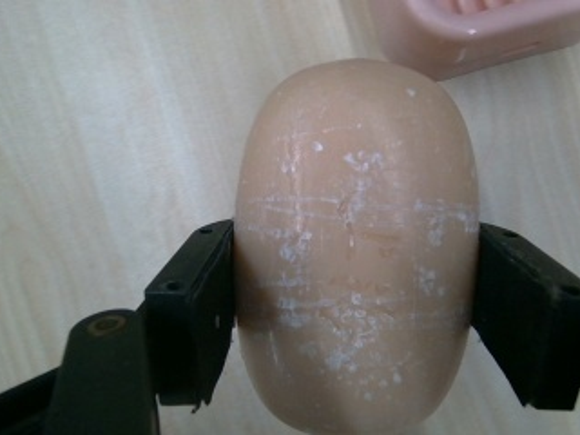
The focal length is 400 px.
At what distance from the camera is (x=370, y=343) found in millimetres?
75

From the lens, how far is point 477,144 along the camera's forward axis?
14.5 centimetres

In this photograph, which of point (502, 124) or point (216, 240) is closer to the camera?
point (216, 240)

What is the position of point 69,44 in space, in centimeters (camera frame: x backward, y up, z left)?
(-15.3, 6.6, 8.3)

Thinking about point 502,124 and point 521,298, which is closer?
point 521,298

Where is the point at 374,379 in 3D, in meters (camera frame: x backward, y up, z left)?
(-0.075, -0.031, -0.016)

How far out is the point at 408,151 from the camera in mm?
73

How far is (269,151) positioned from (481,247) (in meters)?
0.050

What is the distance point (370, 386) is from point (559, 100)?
0.133 meters

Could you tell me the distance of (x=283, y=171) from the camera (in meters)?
0.076

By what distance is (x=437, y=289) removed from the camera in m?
0.076

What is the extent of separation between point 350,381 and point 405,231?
3.1 cm

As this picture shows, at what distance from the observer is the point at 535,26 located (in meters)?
0.112

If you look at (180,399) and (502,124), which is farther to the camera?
(502,124)

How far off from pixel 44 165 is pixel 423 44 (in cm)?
14.3

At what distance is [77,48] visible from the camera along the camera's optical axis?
0.502 feet

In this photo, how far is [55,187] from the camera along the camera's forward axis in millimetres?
155

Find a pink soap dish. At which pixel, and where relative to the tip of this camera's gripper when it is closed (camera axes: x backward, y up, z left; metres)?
(481, 31), offset (0.002, 0.060, -0.039)
